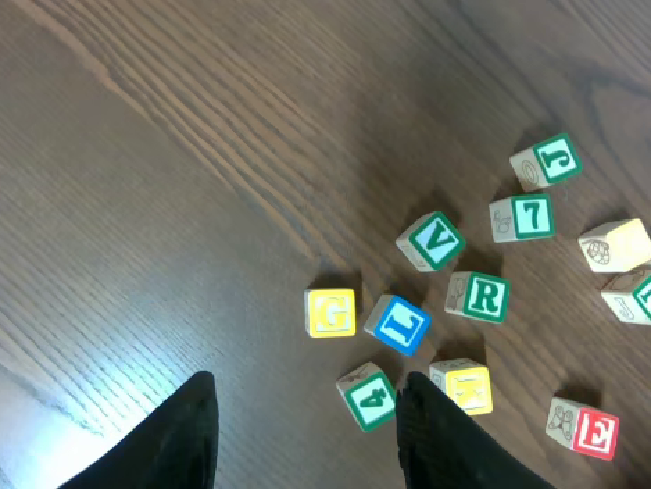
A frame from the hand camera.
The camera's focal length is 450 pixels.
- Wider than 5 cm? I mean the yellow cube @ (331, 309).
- no
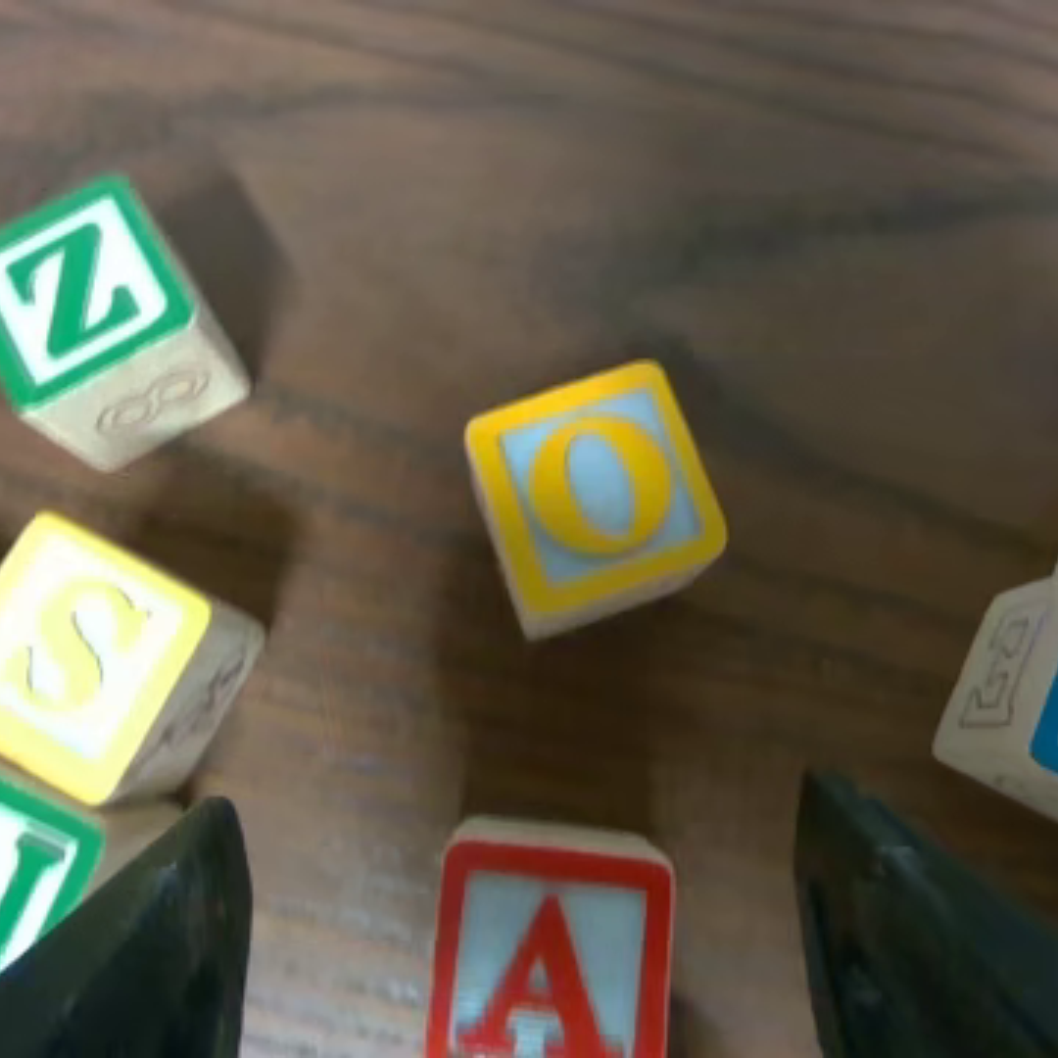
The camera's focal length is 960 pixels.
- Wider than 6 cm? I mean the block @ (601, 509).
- no
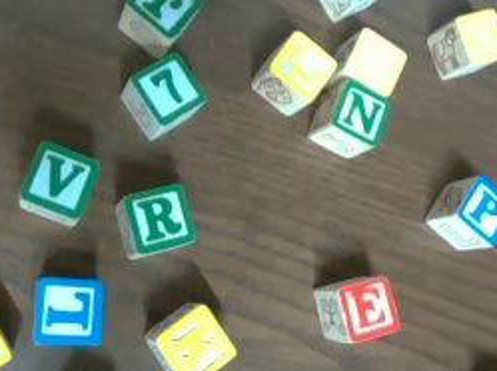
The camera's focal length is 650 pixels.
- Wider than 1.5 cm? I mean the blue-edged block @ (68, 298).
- yes
